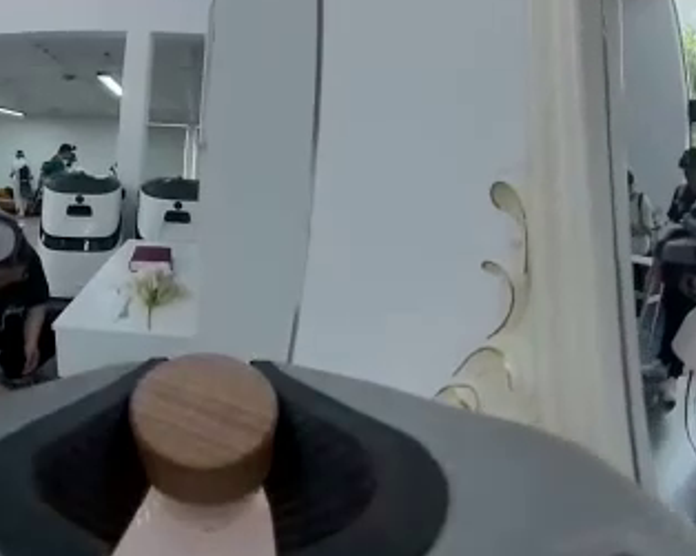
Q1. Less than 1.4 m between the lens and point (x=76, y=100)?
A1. no

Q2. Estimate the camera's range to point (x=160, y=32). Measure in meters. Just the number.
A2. 2.01

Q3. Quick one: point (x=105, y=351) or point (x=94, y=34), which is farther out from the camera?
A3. point (x=94, y=34)

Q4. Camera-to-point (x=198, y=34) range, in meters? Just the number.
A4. 2.14

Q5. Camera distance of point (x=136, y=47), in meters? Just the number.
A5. 1.97

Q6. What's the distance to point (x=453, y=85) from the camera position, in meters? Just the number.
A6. 0.32

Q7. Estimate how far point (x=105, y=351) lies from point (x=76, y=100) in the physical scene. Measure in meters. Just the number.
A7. 5.04

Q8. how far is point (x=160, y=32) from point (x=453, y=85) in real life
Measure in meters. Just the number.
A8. 2.96

